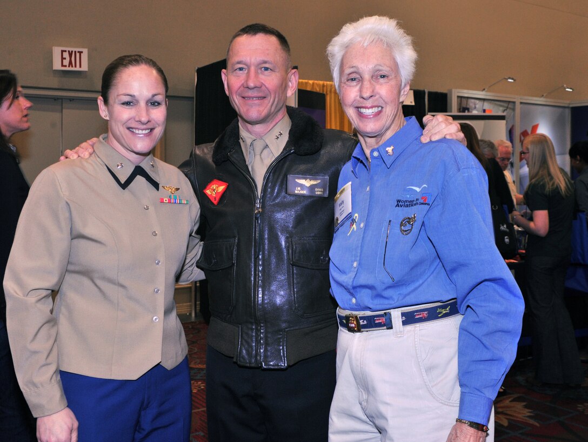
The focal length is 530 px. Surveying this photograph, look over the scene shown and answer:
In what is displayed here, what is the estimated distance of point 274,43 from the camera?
1.89 m

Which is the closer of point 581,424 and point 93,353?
point 93,353

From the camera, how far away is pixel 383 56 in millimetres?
1495

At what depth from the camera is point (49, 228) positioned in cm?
144

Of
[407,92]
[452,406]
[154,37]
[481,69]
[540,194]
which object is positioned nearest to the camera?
[452,406]

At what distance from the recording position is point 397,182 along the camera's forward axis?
1.41 meters

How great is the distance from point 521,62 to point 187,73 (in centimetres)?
638

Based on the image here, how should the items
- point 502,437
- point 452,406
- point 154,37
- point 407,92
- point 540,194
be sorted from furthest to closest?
point 154,37, point 540,194, point 502,437, point 407,92, point 452,406

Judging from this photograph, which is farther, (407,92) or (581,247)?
(581,247)

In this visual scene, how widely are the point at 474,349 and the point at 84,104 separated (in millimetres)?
6109

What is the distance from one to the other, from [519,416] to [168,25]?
5666mm

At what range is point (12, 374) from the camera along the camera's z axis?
2.32 m

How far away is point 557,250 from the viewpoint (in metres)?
4.07

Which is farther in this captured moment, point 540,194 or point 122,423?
point 540,194

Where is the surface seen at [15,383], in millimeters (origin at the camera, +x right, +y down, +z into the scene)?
(-1219, 710, 2332)

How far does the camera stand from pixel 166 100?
176cm

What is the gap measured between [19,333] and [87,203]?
0.39 metres

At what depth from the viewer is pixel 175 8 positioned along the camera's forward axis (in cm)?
660

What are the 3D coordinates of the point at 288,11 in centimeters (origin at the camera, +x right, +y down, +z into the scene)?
(-8, -291, 738)

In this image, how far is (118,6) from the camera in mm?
6312

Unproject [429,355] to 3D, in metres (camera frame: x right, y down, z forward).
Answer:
(0.33, 0.33, 1.30)

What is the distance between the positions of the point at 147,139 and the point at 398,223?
0.84 m

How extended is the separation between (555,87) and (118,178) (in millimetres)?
10500
